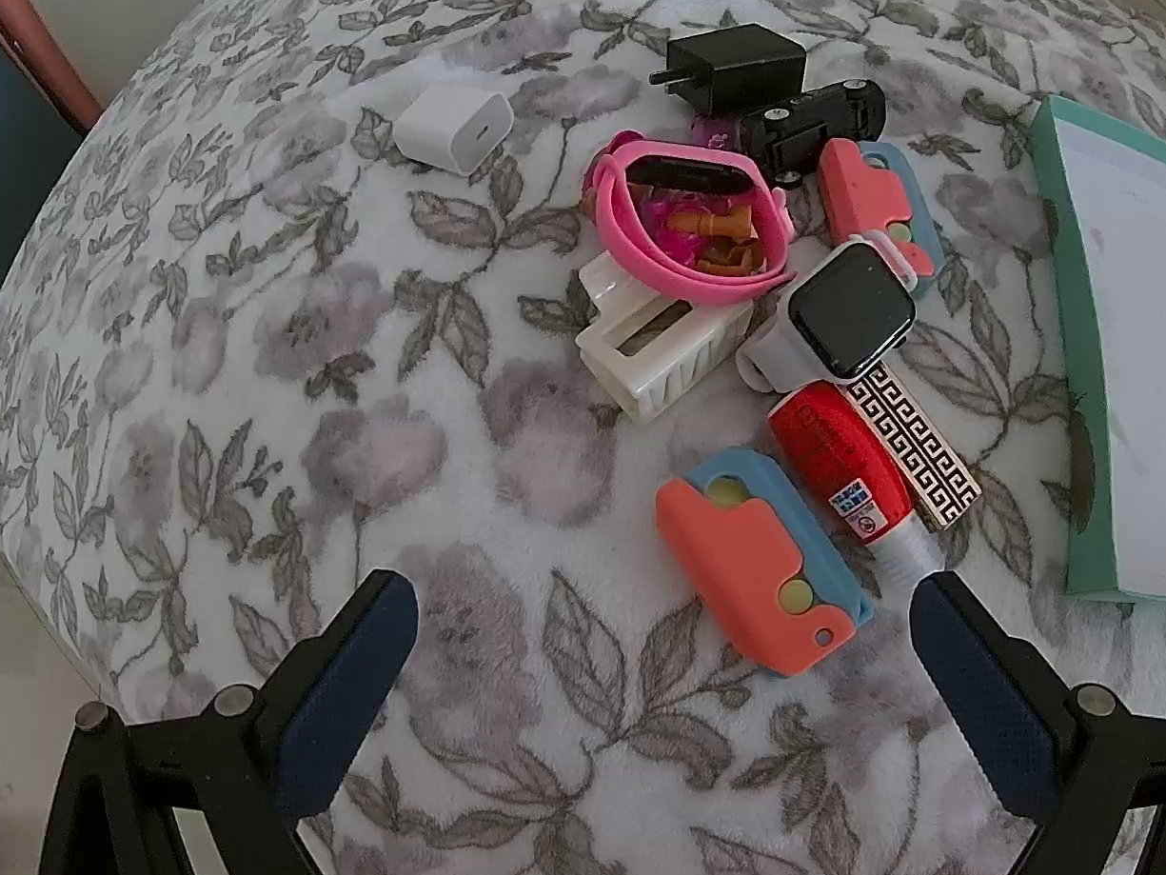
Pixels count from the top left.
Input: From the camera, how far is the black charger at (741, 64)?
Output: 0.210 metres
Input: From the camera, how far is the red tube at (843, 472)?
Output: 0.167 metres
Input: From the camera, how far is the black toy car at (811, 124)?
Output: 0.209 metres
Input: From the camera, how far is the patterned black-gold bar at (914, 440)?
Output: 0.173 metres
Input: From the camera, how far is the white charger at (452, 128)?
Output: 0.223 metres
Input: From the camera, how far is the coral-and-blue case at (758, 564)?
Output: 0.160 metres
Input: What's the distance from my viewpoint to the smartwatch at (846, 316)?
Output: 0.159 metres
